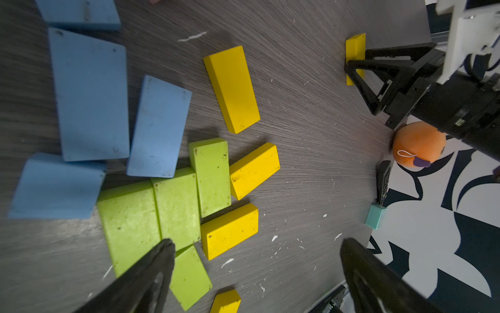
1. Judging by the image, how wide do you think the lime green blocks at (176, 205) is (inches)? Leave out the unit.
1.2
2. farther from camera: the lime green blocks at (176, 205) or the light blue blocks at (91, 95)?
lime green blocks
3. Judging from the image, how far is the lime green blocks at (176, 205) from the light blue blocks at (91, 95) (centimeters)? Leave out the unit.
8.4
